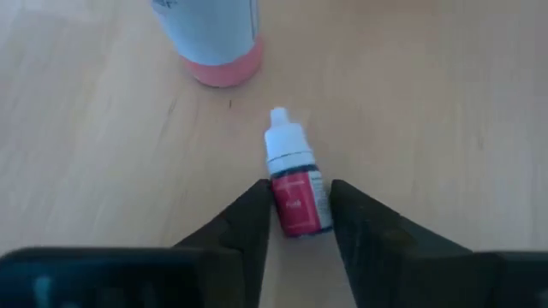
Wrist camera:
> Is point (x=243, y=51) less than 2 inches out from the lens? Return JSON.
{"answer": false}
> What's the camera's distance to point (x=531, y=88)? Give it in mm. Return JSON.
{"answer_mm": 116}
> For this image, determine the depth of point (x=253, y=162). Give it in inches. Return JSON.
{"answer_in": 4.3}
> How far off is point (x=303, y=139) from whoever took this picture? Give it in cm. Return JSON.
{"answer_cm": 10.2}
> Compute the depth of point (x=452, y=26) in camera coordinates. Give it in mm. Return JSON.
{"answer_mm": 122}
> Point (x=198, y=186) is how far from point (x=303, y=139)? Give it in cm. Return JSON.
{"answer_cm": 4.4}
